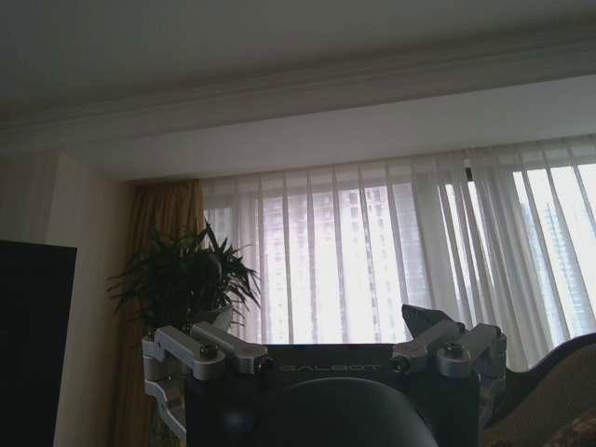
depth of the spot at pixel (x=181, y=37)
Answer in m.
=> 1.66 m
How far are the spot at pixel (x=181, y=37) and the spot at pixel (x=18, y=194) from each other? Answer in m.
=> 1.31 m
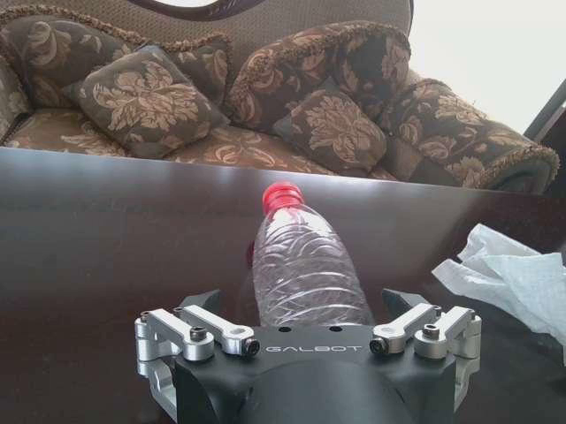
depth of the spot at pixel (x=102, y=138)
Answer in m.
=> 1.01 m
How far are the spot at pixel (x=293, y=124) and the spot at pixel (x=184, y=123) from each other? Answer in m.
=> 0.40 m
